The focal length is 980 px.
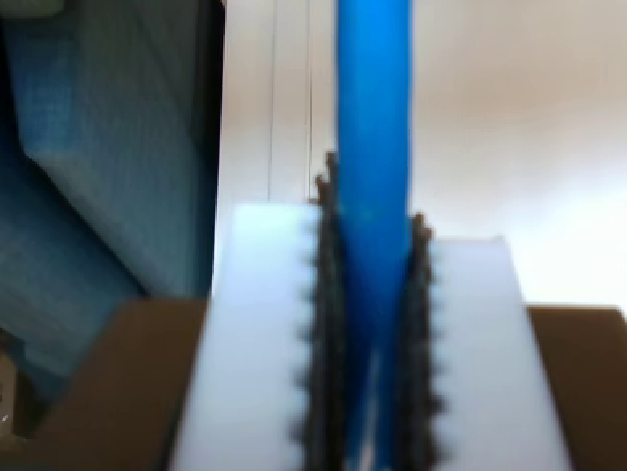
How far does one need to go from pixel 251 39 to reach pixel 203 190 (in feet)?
1.191

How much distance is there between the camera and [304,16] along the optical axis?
2032 millimetres

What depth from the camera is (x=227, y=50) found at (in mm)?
2032

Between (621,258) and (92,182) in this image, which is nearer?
(92,182)

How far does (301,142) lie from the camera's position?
194.3 centimetres

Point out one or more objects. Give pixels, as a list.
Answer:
- cable (373,40)

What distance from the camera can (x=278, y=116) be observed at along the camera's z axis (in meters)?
1.969

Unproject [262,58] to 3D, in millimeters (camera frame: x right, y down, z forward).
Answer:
(-101, -358, 2017)

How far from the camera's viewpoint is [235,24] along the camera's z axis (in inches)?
80.70

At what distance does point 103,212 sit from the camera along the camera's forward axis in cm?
134.4

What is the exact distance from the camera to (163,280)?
5.270 ft

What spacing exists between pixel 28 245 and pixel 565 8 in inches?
47.53

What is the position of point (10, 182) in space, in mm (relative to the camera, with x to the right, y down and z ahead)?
(-350, -61, 1182)

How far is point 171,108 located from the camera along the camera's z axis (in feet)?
5.414

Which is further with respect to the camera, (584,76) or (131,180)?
(584,76)

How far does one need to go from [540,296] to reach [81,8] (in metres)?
0.948

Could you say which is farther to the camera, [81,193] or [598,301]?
[598,301]

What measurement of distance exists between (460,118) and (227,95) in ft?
1.546
